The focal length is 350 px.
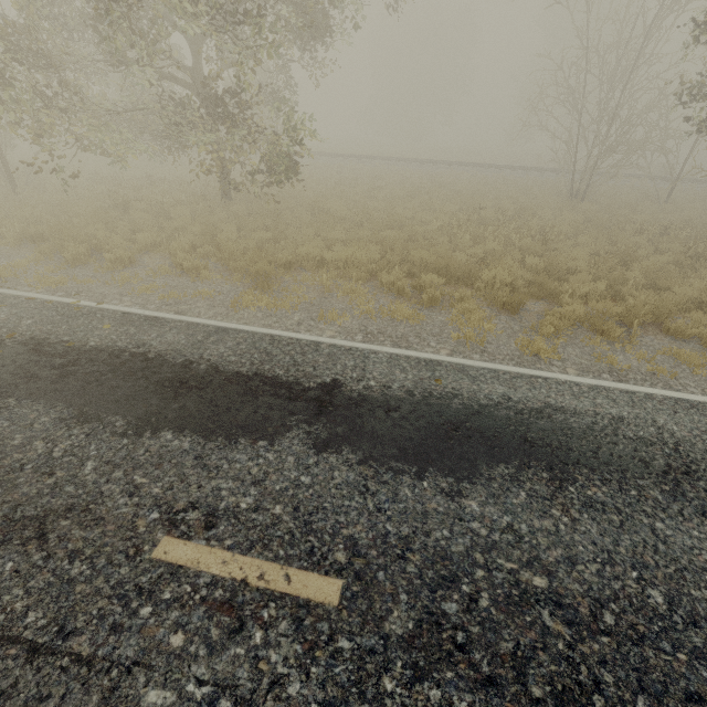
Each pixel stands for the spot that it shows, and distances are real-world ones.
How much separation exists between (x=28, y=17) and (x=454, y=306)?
11.7 metres

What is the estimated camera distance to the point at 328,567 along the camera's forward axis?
2.76 meters

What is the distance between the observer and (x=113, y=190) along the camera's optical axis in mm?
13531

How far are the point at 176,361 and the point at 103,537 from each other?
8.44ft

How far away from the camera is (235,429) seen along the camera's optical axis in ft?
12.9

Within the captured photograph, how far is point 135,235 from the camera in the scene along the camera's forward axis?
399 inches

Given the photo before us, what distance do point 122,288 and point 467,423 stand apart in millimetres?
7309

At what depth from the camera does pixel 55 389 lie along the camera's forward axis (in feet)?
14.2

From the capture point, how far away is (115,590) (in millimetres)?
2557

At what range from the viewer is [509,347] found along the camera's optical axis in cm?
623

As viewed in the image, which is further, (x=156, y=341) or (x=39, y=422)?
(x=156, y=341)

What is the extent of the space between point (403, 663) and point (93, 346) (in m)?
5.49

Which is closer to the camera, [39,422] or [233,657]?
[233,657]

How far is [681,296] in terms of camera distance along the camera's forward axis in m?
8.04

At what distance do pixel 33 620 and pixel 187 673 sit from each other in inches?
45.5

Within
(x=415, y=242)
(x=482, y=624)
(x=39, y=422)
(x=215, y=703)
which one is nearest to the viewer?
(x=215, y=703)

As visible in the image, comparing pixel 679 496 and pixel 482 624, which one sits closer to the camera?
pixel 482 624

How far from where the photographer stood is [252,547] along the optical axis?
2.86m

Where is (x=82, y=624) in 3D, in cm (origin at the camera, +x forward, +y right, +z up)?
(238, -183, -183)

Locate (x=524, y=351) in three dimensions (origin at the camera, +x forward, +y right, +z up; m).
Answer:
(6.13, 2.96, 0.03)

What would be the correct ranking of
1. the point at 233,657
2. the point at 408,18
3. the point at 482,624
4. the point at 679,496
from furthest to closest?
the point at 408,18 > the point at 679,496 > the point at 482,624 > the point at 233,657

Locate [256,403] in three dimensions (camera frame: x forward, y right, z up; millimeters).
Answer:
(4316, -1180, -614)
